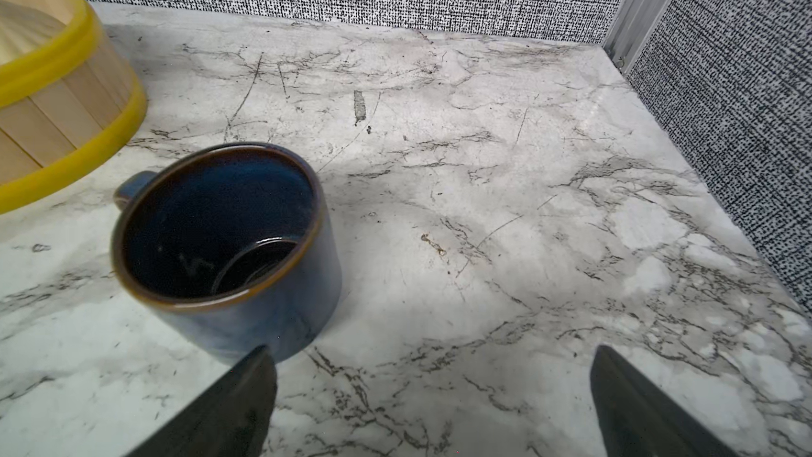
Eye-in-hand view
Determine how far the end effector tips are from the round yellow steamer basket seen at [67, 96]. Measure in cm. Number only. 25.3
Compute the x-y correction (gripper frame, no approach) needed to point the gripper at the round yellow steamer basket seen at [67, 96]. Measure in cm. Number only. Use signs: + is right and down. [-21.3, -4.5]
